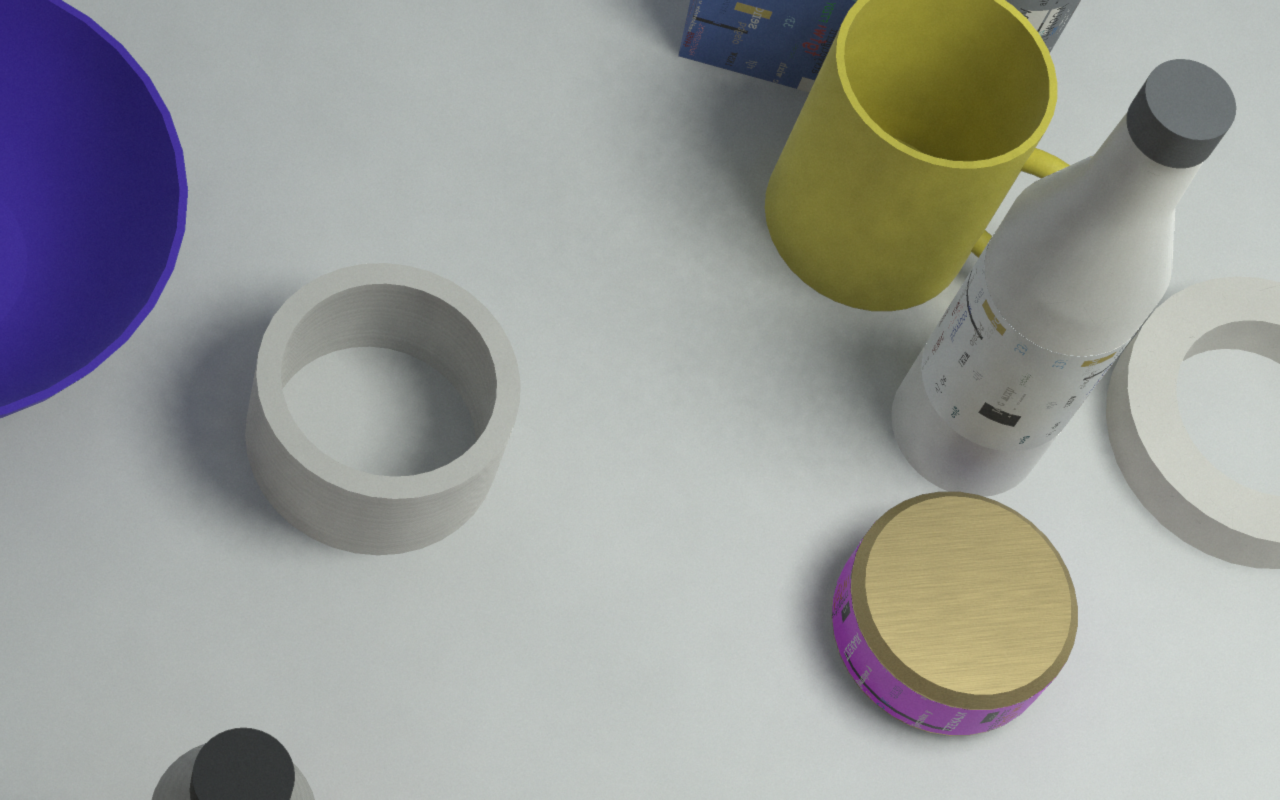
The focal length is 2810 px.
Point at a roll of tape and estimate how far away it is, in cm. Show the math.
Location: (417, 331)
Endpoints: (343, 549), (418, 268)
Size in the image = sqrt((418 - 343)**2 + (549 - 268)**2) = 291 px
Real size ~ 10.4 cm
Distance from the camera = focal length * real size / size in the image = 2810 * 10.4 / 291 = 100.4 cm
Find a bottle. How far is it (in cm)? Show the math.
Location: (1059, 291)
Endpoints: (1001, 223), (1139, 326)
Size in the image = sqrt((1139 - 1001)**2 + (326 - 223)**2) = 172 px
Real size ~ 5.8 cm
Distance from the camera = focal length * real size / size in the image = 2810 * 5.8 / 172 = 94.8 cm
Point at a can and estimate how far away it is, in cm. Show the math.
Location: (954, 613)
Endpoints: (885, 711), (1024, 517)
Size in the image = sqrt((1024 - 885)**2 + (711 - 517)**2) = 239 px
Real size ~ 8.8 cm
Distance from the camera = focal length * real size / size in the image = 2810 * 8.8 / 239 = 103.5 cm
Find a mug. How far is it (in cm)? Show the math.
Location: (887, 193)
Endpoints: (786, 262), (1026, 19)
Size in the image = sqrt((1026 - 786)**2 + (262 - 19)**2) = 342 px
Real size ~ 13.3 cm
Distance from the camera = focal length * real size / size in the image = 2810 * 13.3 / 342 = 109.3 cm
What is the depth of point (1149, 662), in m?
1.050
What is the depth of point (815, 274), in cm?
108.6
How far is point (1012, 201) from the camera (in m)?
1.133
